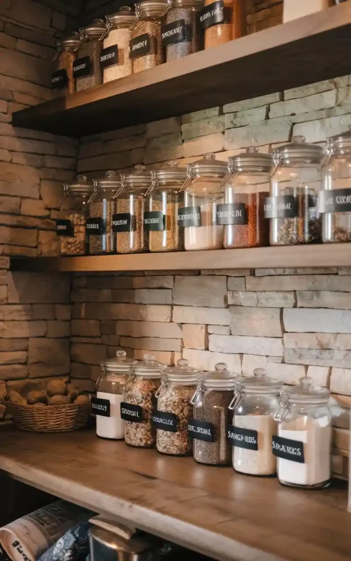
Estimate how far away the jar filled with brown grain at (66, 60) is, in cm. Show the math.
Edges: (69, 35), (61, 95)
Actual size ≈ 18.9 cm
Size in the image = sqrt((69 - 61)^2 + (95 - 35)^2) = 61 px
Focal length ≈ 630 px
Depth = focal length * actual size / size in the image = 630 * 18.9 / 61 = 195.2 cm
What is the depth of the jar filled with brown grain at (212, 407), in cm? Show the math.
Edges: (216, 363), (210, 465)
Actual size ≈ 24.9 cm
Size in the image = sqrt((216 - 210)^2 + (465 - 363)^2) = 102 px
Depth = focal length * actual size / size in the image = 630 * 24.9 / 102 = 153.8 cm
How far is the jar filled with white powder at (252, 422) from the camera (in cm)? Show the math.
Edges: (257, 368), (250, 475)
Actual size ≈ 24.8 cm
Size in the image = sqrt((257 - 250)^2 + (475 - 368)^2) = 107 px
Depth = focal length * actual size / size in the image = 630 * 24.8 / 107 = 146.0 cm
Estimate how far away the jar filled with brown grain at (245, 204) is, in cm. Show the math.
Edges: (250, 146), (244, 247)
Actual size ≈ 23.0 cm
Size in the image = sqrt((250 - 244)^2 + (247 - 146)^2) = 101 px
Depth = focal length * actual size / size in the image = 630 * 23.0 / 101 = 143.5 cm
